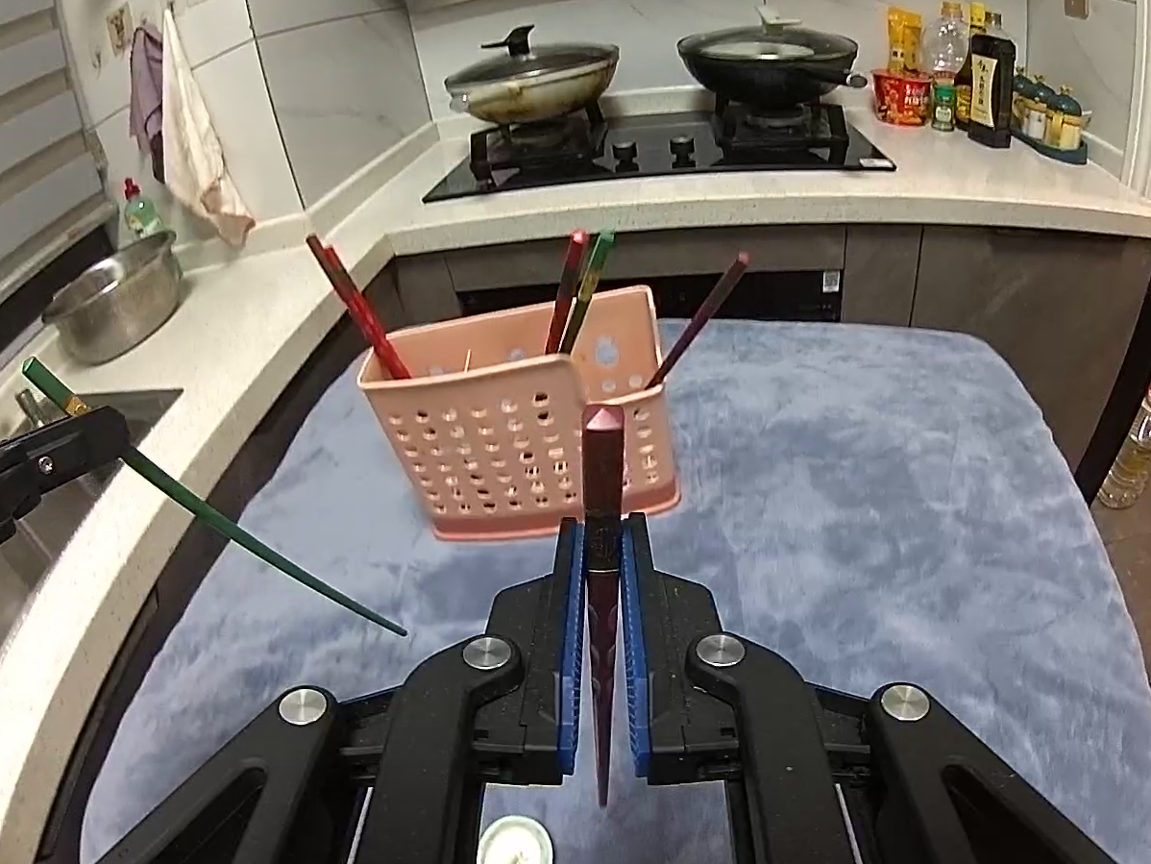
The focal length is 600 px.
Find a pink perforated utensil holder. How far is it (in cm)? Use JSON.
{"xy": [481, 431], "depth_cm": 36.2}
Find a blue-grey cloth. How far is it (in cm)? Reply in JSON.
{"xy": [881, 513], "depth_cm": 37.1}
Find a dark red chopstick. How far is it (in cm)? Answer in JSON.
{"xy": [326, 257], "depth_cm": 36.0}
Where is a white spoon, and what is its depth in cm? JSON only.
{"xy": [513, 847], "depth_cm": 23.4}
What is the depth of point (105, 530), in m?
0.392
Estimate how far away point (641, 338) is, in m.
0.393
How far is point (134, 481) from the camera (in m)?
0.447
